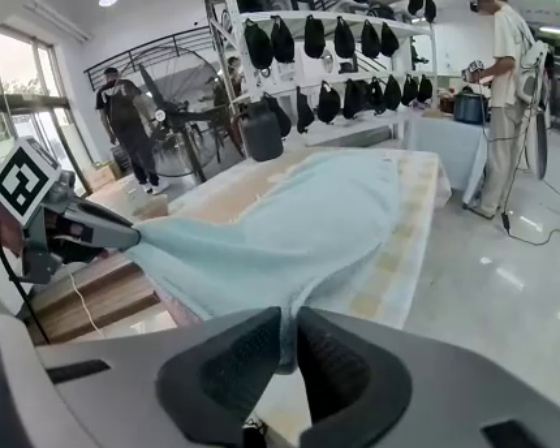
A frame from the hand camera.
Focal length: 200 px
Which lies at the greater depth: the surface at [111, 248] or the surface at [263, 150]? Answer in a sentence. -> The surface at [263, 150] is the more distant one.
Camera-to-surface at [439, 313] range in centimetres? Tell me briefly. -> Somewhere near 76.7 cm.
Given 51 cm, is the surface at [265, 80] nearer the camera than that? Write 1 for yes and 0 for no. -> 0
What is the range offset of the surface at [388, 100] behind the surface at [425, 196] in centimetres? Answer in a sentence. -> My estimate is 90.3 cm.
